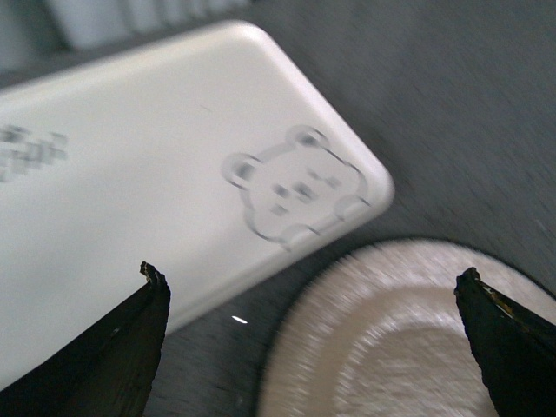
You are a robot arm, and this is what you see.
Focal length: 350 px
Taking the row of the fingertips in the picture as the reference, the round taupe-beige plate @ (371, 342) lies below it.
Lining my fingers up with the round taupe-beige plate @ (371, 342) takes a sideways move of 0.05 metres to the right.
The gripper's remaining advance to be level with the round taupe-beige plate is 0.07 metres.
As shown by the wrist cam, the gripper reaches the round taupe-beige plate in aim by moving down.
